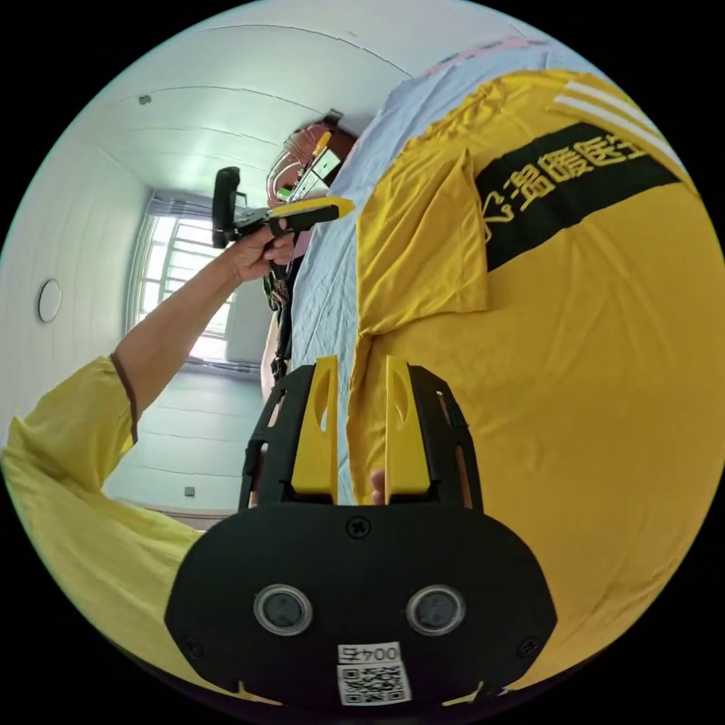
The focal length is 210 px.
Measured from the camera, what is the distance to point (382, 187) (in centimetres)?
29.7

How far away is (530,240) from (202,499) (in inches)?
106.89

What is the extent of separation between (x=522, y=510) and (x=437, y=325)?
0.554 ft

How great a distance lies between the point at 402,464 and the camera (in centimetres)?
6.6

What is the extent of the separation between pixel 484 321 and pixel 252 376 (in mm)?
4057

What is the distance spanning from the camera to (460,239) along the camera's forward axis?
16.9 centimetres

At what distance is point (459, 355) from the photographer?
0.549 ft

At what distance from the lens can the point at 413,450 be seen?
7.0 centimetres

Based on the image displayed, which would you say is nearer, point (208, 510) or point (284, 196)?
point (208, 510)

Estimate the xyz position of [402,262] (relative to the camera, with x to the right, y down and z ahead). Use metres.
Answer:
(0.046, -0.128, 0.236)

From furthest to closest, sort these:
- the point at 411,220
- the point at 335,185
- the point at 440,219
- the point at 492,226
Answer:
the point at 335,185, the point at 411,220, the point at 440,219, the point at 492,226

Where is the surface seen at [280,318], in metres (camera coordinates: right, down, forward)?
(-0.739, -0.436, 1.751)

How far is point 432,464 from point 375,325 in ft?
0.695

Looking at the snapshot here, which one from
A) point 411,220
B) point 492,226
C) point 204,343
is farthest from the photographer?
point 204,343

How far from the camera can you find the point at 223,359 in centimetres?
330.9

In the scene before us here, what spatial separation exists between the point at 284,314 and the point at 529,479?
1.808 meters

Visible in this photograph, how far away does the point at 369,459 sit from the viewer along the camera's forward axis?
24.3 centimetres

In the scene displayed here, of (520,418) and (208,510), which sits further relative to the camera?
(208,510)

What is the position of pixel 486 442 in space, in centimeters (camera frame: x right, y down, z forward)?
(9.2, 5.6, 13.7)

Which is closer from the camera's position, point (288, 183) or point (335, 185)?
point (335, 185)

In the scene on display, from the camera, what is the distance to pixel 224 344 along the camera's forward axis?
322.9 cm

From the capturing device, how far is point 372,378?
0.261 metres

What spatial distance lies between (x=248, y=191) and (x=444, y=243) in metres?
3.179
